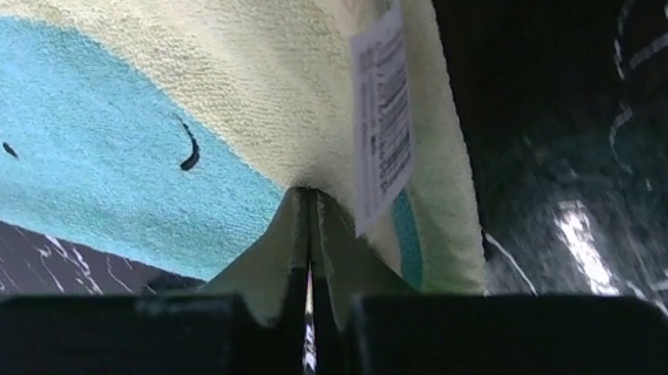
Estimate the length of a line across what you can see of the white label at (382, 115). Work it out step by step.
Real size ≈ 3.9 cm
Opposite edges: (381, 15), (384, 216)
Size in the image = sqrt((384 - 381)^2 + (216 - 15)^2) = 201 px
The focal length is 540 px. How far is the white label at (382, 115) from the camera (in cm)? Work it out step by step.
Depth = focal length * real size / size in the image = 540 * 3.9 / 201 = 10.5 cm
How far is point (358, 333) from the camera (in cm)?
3.4
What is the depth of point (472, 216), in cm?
12.4
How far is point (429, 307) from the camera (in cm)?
3.4
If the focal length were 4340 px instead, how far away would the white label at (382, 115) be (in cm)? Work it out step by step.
Depth = focal length * real size / size in the image = 4340 * 3.9 / 201 = 84.2 cm
